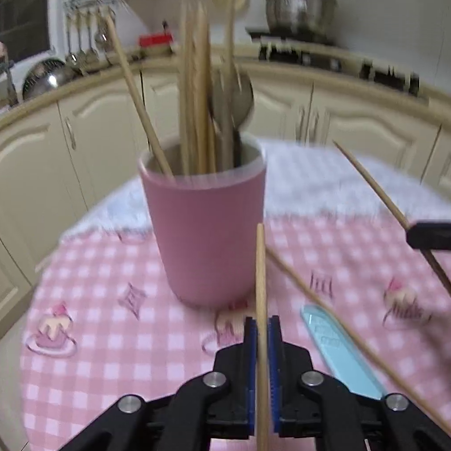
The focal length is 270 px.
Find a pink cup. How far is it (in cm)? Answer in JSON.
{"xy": [206, 219], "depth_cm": 14.9}
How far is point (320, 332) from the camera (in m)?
0.196
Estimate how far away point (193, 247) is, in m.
0.163
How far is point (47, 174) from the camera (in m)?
0.789
